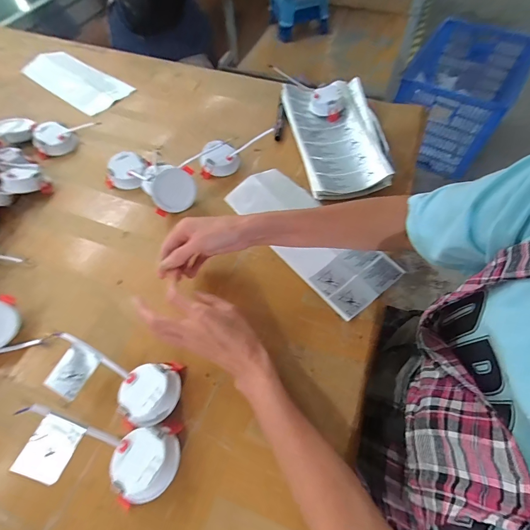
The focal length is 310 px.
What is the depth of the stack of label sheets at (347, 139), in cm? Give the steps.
Edge pixels: (330, 83), (368, 194)
Real size ≈ 22.6 cm
Size in the image = √((368 − 330)² + (194 − 83)²) = 117 px
Distance = focal length × real size ÷ size in the image = 310 × 22.6 ÷ 117 = 59.9 cm
